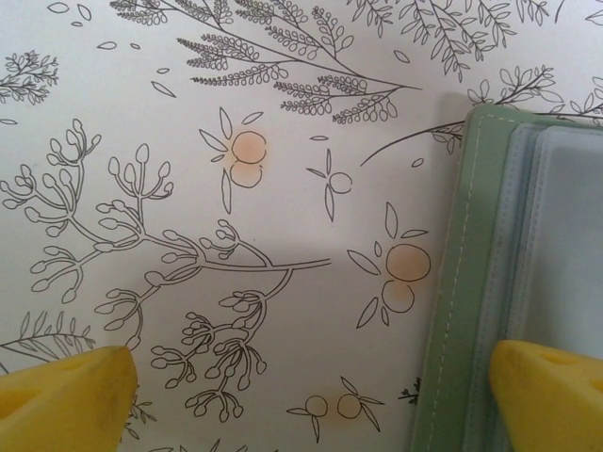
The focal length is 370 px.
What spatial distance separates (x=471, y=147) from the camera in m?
0.10

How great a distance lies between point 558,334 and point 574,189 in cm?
3.8

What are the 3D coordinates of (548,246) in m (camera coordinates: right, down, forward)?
(0.063, 0.005, 0.094)

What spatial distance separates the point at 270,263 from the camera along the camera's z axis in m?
0.11

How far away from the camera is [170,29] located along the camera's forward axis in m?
0.12

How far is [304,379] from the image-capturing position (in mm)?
103

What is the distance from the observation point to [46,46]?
0.12 metres

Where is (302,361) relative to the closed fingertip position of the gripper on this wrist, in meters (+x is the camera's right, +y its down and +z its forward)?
(-0.002, 0.004, 0.010)

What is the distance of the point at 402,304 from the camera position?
0.343ft

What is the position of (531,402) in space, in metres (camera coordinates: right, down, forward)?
(0.048, 0.037, 0.077)

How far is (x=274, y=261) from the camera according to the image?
0.11m

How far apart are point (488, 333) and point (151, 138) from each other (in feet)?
0.36

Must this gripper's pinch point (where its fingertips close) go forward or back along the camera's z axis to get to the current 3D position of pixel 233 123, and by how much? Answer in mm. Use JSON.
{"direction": "forward", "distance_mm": 18}

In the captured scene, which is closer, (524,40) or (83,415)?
(83,415)

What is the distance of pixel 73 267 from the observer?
0.11 meters

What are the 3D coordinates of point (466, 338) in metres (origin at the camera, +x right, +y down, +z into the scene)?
(0.043, 0.029, 0.096)

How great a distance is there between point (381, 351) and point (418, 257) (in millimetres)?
29

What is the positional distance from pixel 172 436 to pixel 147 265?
0.05 metres

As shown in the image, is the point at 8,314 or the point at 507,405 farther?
the point at 8,314

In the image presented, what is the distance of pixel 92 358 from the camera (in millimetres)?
82

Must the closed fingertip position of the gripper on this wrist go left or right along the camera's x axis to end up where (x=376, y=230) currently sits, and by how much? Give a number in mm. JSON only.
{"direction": "right", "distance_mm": 19}

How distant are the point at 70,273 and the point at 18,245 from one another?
0.061ft

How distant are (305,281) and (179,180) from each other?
48mm

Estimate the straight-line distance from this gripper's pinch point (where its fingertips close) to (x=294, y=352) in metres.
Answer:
0.01
